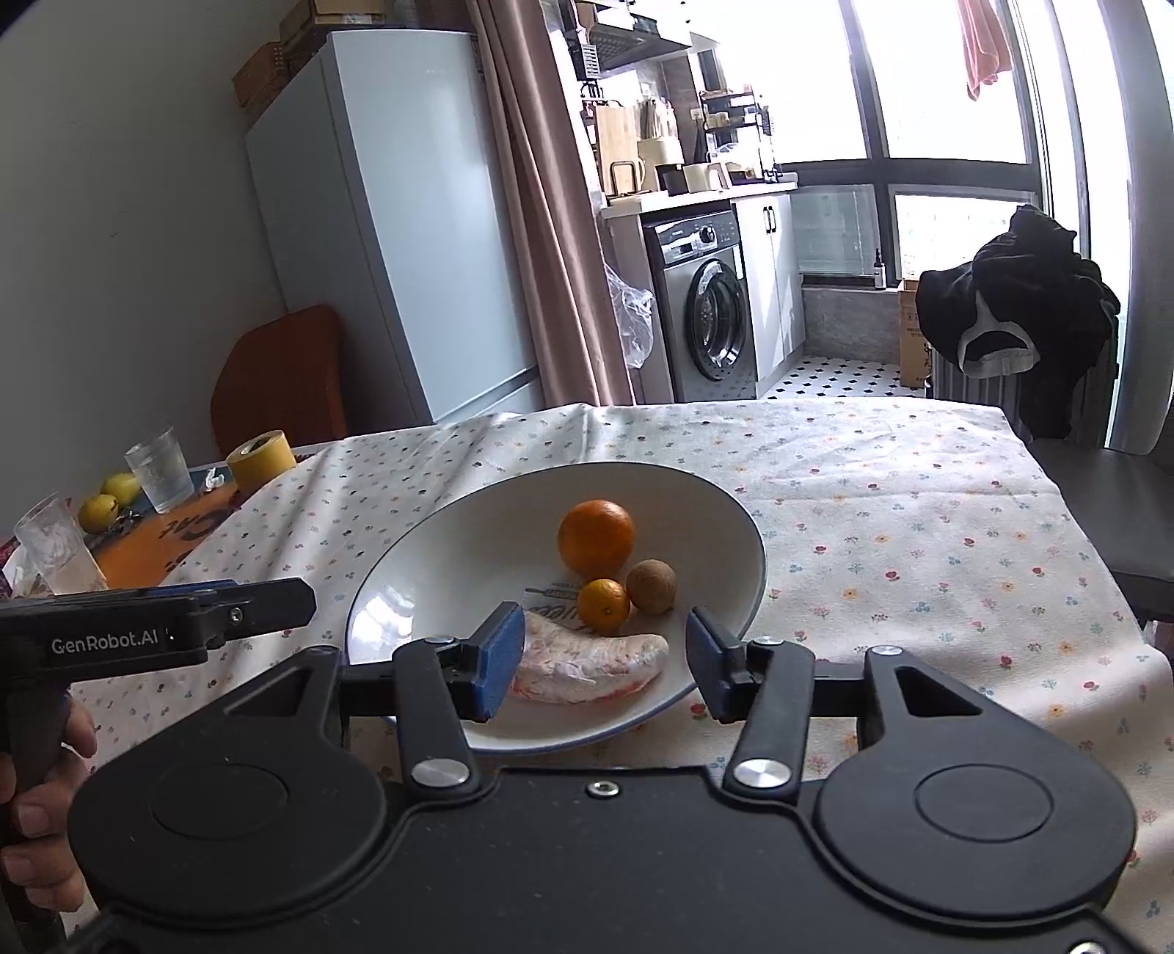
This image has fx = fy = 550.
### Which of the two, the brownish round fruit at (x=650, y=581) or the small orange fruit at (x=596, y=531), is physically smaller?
the brownish round fruit

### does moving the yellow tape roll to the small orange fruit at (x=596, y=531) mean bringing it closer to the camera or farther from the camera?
closer

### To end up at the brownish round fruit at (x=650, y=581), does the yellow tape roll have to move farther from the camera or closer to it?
closer

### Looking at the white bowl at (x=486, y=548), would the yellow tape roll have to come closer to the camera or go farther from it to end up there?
closer

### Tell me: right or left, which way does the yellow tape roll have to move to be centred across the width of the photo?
right

